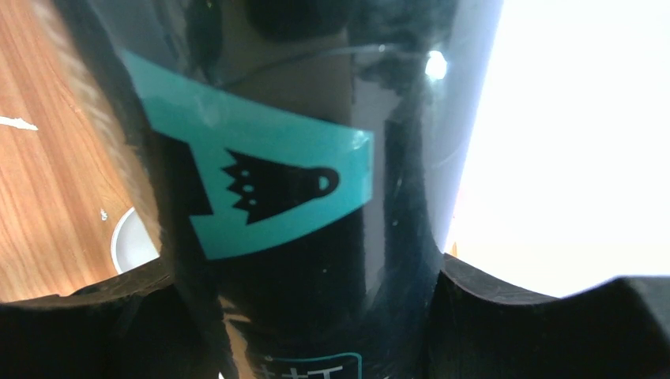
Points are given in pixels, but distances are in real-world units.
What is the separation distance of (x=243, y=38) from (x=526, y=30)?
62.0 cm

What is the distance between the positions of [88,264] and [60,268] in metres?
0.014

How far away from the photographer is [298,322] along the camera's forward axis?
6.3cm

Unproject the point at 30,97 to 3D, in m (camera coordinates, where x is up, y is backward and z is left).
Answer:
(0.048, -0.179, 0.160)

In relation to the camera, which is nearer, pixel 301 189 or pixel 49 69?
pixel 301 189

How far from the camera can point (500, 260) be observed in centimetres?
68.4

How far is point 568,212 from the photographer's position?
58.2 cm

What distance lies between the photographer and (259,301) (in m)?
0.062

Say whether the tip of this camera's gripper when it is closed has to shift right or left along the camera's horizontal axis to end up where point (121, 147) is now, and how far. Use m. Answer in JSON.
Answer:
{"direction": "left", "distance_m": 0.028}

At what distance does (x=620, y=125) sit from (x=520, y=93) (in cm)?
14.6

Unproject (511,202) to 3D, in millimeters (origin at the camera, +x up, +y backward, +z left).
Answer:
(-28, -632, -337)

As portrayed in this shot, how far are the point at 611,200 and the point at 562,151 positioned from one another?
10.9 centimetres

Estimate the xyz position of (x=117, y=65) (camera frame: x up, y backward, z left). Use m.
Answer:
(0.017, -0.046, 0.029)

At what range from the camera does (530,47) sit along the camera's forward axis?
0.531m

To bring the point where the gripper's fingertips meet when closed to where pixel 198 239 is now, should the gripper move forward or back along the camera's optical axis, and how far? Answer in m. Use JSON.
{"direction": "back", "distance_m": 0.091}

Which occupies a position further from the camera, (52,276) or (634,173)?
(634,173)

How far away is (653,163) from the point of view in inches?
19.50

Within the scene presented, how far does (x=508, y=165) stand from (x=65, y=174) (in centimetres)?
63.4

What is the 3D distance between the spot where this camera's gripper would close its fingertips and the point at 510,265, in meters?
0.656

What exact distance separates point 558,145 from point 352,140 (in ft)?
2.069

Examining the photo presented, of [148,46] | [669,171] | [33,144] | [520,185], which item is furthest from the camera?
[520,185]

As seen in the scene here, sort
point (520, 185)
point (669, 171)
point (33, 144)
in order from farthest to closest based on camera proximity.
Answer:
1. point (520, 185)
2. point (669, 171)
3. point (33, 144)

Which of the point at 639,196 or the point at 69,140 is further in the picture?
the point at 639,196

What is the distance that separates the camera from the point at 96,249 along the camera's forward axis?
0.204 metres

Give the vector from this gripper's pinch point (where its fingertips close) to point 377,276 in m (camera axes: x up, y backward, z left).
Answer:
(0.001, 0.086, -0.014)

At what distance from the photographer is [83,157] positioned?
0.198 metres

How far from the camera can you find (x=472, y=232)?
0.697m
